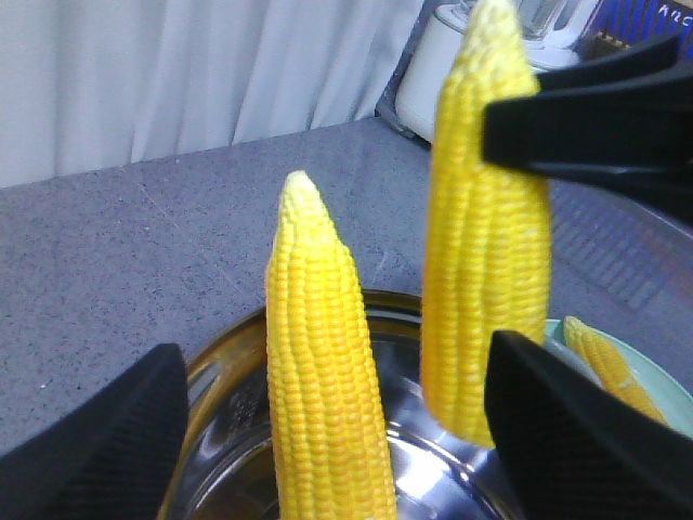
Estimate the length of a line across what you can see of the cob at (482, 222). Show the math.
Physical span: about 4.3 cm
Edges: (428, 218), (549, 227)
Span in the image = sqrt((549 - 428)^2 + (227 - 218)^2) = 121 px
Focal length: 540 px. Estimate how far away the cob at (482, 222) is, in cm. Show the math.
Depth = focal length * physical span / span in the image = 540 * 4.3 / 121 = 19.2 cm
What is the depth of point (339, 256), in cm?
22.1
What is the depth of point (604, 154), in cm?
17.8
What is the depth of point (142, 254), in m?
0.451
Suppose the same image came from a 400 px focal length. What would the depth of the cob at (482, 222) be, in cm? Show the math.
Depth = focal length * physical span / span in the image = 400 * 4.3 / 121 = 14.2 cm
